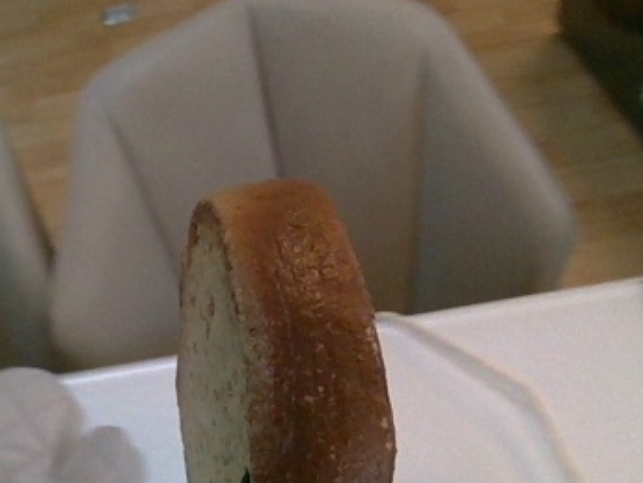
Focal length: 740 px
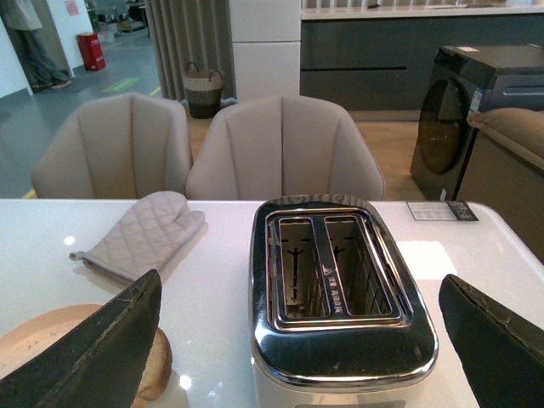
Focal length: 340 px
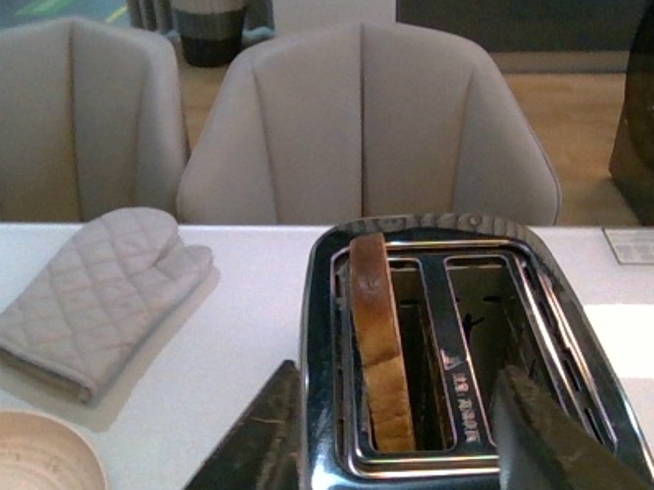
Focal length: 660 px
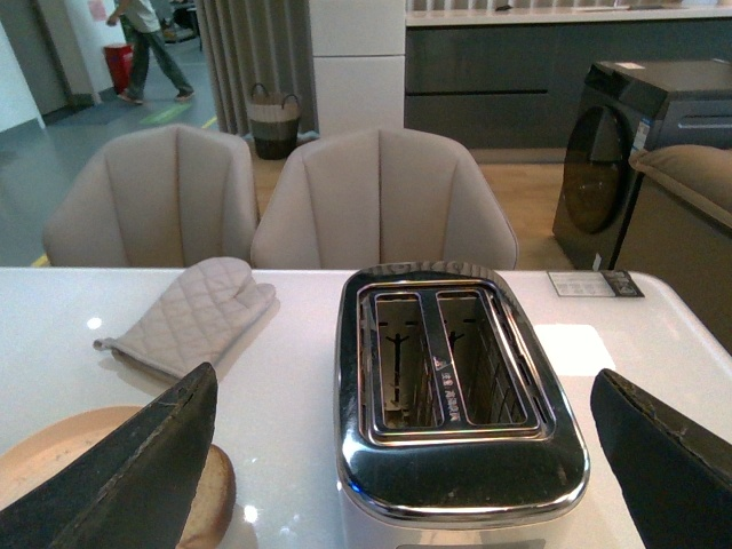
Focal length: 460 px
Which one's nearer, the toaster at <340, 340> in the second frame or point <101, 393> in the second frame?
Point <101, 393> in the second frame is closer to the camera.
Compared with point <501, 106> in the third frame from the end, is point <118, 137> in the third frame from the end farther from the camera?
no
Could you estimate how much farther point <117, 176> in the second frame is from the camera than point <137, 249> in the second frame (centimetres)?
My estimate is 41.4 cm.
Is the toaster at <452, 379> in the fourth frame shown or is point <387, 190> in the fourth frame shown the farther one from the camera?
Point <387, 190> in the fourth frame shown is the more distant one.
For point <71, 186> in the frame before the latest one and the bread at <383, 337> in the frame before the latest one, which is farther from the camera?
Point <71, 186> in the frame before the latest one is further away.
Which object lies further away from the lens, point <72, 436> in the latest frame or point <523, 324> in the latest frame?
The farther one is point <72, 436> in the latest frame.
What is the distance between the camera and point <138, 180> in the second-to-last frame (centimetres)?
Roughly 95.7 cm.
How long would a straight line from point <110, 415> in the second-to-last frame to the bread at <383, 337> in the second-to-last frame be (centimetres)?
About 34.1 cm, straight-line.
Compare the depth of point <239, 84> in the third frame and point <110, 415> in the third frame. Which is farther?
Point <239, 84> in the third frame is farther.
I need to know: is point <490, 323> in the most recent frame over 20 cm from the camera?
yes
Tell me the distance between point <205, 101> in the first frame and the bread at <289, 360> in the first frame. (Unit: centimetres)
It's about 65.8 cm.
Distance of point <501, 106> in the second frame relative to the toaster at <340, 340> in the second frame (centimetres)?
I get 176.2 cm.
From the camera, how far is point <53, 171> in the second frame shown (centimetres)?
The depth is 92.9 cm.
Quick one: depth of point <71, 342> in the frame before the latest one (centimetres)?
Looks like 57.2 cm.
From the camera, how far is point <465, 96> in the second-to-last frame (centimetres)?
Around 89.8 cm.
